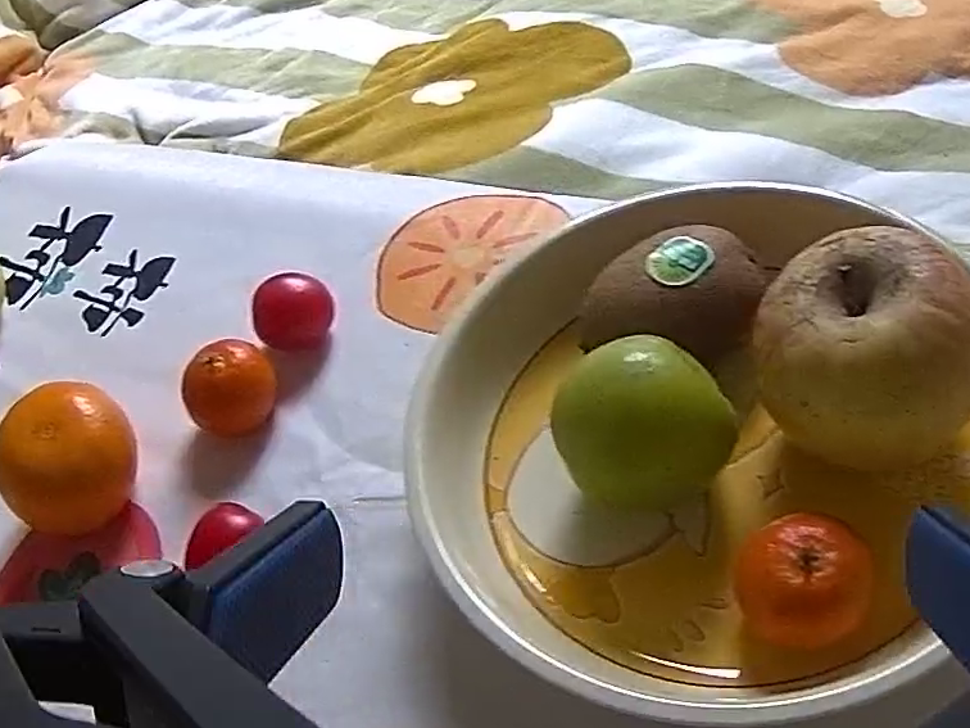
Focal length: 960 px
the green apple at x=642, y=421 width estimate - 0.05 m
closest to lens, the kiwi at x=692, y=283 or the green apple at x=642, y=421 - the green apple
